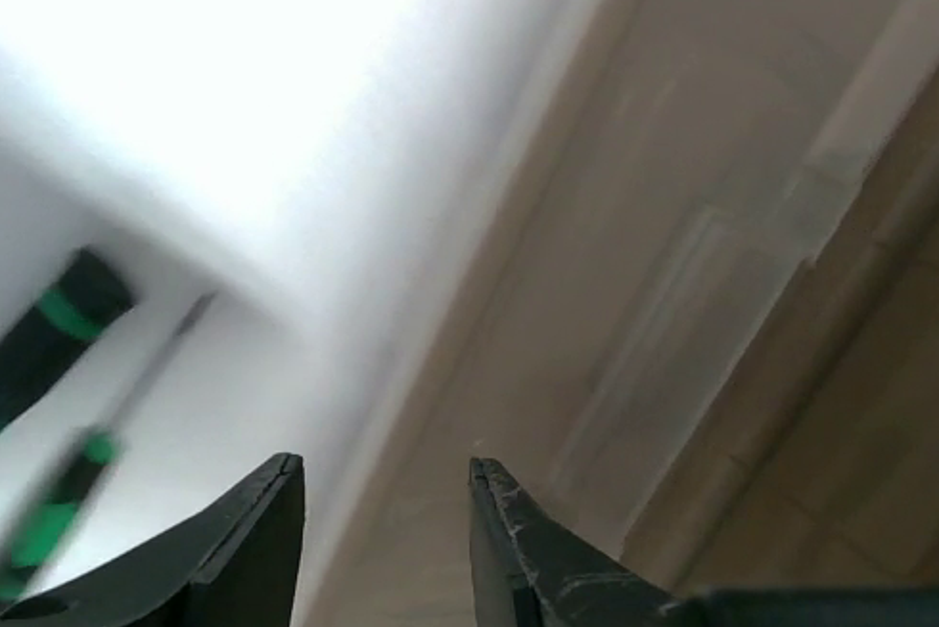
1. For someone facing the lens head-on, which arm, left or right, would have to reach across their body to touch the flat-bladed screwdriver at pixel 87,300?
left
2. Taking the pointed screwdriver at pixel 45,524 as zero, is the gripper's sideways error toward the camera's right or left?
right
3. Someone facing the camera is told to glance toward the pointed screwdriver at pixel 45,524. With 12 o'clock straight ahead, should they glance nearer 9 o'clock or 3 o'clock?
3 o'clock
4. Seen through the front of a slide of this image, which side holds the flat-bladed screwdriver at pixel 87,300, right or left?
left
